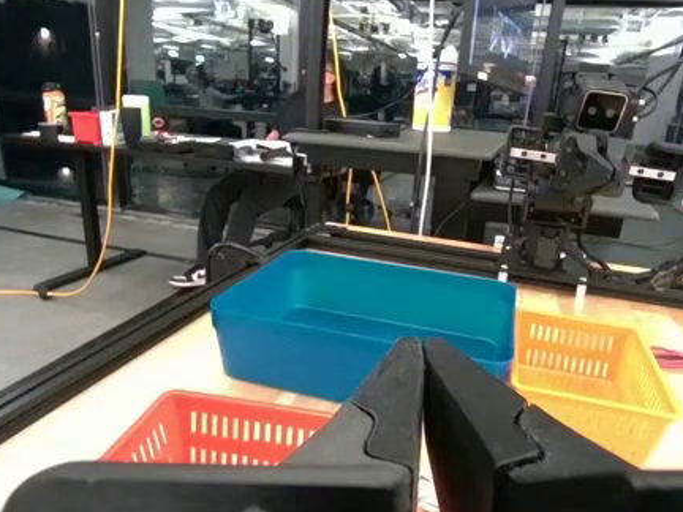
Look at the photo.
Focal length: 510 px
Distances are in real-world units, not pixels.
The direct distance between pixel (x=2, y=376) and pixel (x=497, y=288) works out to 1.857 m.
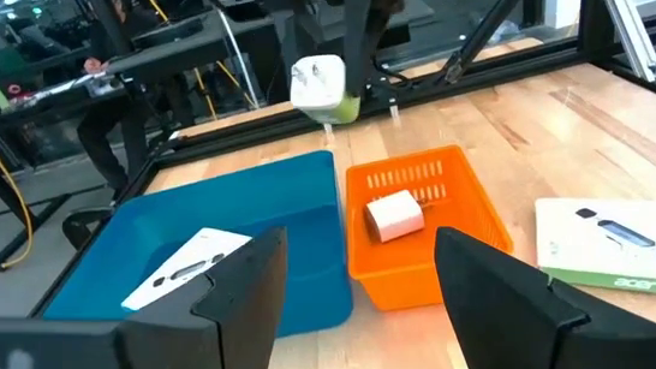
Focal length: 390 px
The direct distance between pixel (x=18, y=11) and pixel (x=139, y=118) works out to 1.556 m.
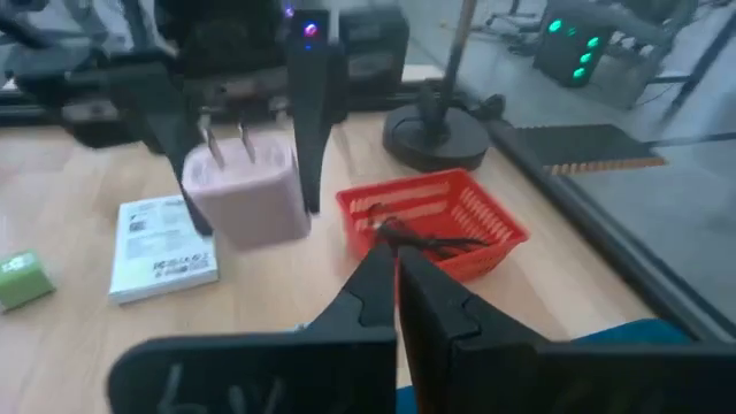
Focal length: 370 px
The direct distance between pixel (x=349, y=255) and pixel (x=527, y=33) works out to 4.170 m.
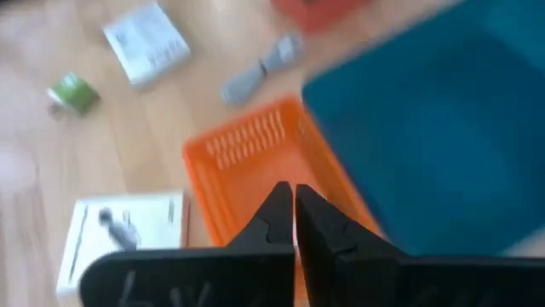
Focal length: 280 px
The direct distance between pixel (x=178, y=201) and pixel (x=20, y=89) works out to 0.313 m.
